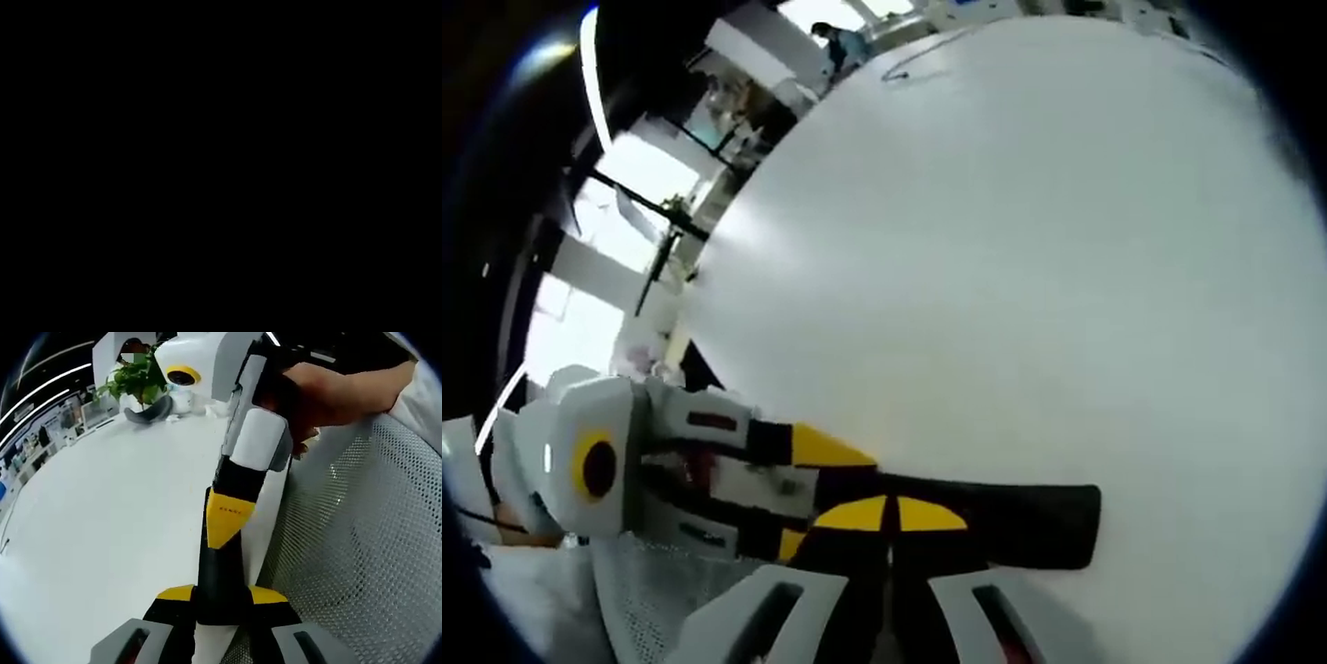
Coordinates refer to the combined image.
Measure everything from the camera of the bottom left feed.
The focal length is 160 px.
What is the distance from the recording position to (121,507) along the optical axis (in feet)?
0.625

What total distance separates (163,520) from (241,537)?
0.089 m

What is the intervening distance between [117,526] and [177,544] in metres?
0.089

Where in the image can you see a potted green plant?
(136,379)

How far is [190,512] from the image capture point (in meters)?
0.182

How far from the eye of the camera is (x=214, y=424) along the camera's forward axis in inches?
15.98

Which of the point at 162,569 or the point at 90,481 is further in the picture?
the point at 90,481

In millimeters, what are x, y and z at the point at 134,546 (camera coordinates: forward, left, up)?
(148, 93, -51)

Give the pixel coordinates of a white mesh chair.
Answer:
(374, 539)

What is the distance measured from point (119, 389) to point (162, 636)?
66.2cm

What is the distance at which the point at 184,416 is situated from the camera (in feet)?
1.628

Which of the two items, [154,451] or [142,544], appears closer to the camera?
[142,544]

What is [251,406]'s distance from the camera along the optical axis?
6.5 cm

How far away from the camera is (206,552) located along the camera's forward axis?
116mm

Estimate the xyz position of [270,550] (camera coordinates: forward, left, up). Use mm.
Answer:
(158, -52, -56)

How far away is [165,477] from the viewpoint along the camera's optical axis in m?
0.234

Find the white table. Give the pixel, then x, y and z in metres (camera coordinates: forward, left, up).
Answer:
[109, 516], at (0.179, 0.152, -0.023)

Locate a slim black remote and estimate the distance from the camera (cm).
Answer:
[221, 573], 10.3 cm

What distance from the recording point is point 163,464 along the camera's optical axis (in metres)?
0.264

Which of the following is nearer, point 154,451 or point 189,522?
point 189,522

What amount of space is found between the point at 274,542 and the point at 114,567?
0.177 m
